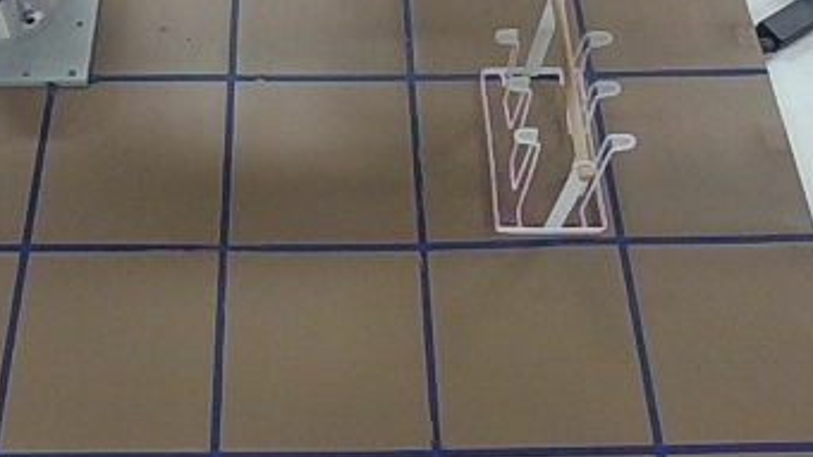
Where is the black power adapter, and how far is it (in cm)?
(780, 27), 128.2 cm
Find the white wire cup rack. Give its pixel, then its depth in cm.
(546, 159), 111.5 cm
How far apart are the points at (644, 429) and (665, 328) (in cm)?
11.8
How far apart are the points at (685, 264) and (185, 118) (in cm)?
64.1
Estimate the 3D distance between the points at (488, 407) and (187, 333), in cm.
34.7
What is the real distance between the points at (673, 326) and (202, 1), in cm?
73.8
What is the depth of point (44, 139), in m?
1.138
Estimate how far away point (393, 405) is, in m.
0.973
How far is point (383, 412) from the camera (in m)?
0.966
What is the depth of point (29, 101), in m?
1.166
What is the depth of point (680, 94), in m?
1.161
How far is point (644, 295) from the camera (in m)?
1.028
